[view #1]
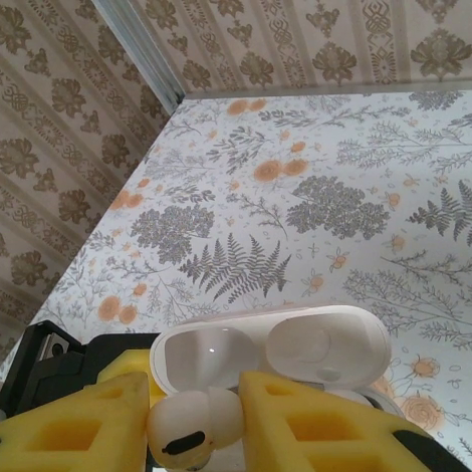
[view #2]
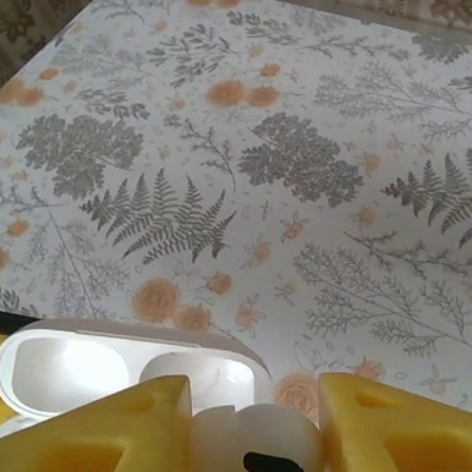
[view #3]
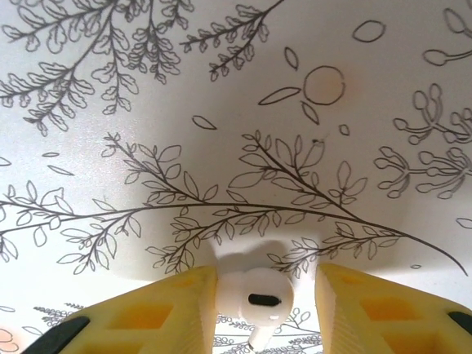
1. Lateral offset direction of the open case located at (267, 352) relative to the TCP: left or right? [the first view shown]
Right
